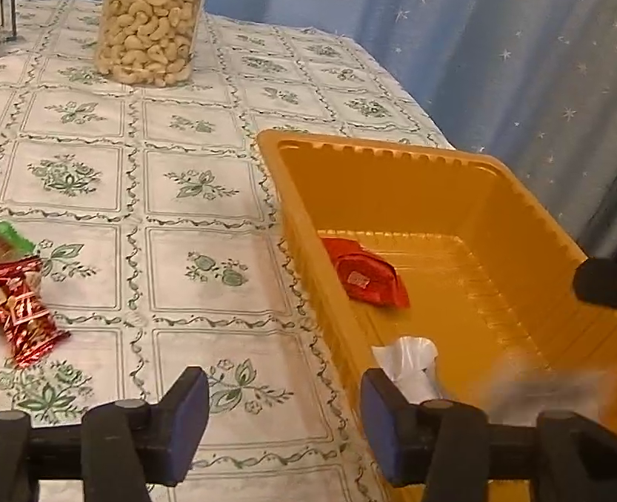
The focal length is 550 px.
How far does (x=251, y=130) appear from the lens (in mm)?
478

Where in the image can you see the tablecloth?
(152, 176)

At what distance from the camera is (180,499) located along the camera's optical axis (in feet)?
0.712

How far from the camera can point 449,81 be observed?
99.6 centimetres

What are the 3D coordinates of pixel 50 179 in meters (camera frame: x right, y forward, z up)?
(-0.178, 0.352, 0.050)

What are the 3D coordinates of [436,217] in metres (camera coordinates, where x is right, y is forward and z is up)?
(0.101, 0.430, 0.026)

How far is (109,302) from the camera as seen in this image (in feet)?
0.951

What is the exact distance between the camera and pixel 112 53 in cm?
47.5

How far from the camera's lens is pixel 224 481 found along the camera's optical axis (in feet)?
0.755

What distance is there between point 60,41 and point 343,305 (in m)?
0.470

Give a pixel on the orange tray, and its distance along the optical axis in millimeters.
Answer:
(449,162), 413 millimeters

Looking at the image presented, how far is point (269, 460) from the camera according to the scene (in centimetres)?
24.6

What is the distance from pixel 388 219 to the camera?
41.5 centimetres

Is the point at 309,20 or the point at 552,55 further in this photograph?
the point at 552,55

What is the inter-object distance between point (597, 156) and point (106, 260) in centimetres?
119.6

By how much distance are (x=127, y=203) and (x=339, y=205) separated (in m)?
0.148

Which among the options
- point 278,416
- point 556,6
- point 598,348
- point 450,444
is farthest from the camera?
point 556,6

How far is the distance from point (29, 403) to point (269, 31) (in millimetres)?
636

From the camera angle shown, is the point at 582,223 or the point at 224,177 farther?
the point at 582,223
